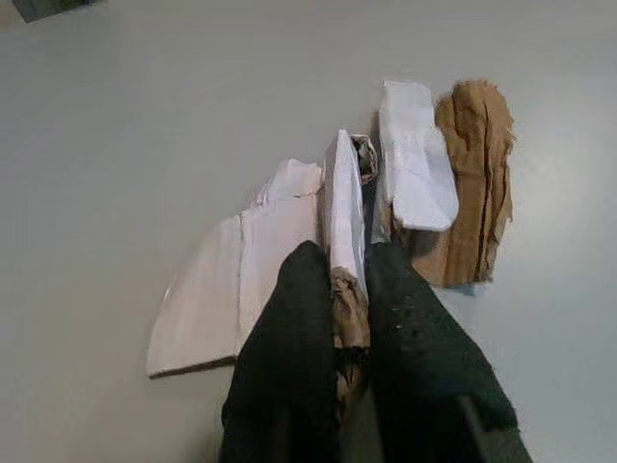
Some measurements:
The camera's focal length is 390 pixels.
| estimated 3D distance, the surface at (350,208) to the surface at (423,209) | 0.029m |
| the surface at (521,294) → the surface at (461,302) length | 0.017m |
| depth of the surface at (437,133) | 0.145m |
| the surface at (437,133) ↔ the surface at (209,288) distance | 0.097m |
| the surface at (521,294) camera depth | 0.111m |
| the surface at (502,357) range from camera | 0.100m |
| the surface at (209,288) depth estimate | 0.117m |
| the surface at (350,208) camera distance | 0.098m |
